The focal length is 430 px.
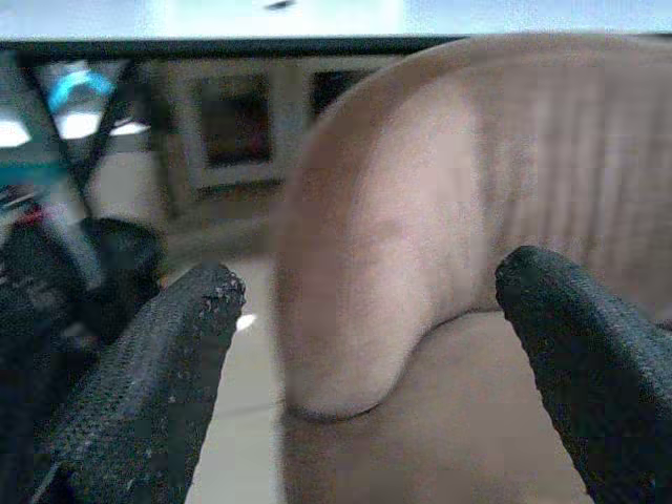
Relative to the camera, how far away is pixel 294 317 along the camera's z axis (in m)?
0.437

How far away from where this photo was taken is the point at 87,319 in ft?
3.151

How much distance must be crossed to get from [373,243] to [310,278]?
0.252 ft

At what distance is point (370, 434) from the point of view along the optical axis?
20.59 inches

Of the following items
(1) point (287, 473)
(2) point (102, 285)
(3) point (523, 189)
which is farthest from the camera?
(2) point (102, 285)

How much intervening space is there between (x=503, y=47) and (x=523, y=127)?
119 millimetres

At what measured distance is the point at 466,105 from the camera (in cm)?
55.8

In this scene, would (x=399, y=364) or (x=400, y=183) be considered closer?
(x=400, y=183)

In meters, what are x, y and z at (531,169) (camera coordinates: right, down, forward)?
(0.267, -0.115, 0.588)

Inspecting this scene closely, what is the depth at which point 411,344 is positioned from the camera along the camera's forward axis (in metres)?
0.560

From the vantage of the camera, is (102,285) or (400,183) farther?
(102,285)

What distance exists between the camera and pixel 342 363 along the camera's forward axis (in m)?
0.457

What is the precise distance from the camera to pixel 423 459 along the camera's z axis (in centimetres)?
49.1

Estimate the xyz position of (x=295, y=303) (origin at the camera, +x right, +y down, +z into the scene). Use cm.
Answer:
(-4.3, 5.2, 43.4)

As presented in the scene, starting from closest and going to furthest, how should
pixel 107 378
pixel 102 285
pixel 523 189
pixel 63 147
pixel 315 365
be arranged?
pixel 107 378, pixel 315 365, pixel 523 189, pixel 63 147, pixel 102 285

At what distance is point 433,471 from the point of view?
479mm

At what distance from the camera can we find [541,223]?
611 mm

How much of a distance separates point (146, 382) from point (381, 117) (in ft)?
1.578

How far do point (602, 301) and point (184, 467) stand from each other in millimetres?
76

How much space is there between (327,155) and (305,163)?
0.026 metres

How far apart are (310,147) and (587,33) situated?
0.464 m

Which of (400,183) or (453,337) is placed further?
(453,337)

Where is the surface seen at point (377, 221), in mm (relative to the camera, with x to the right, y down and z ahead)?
(42, -34, 456)
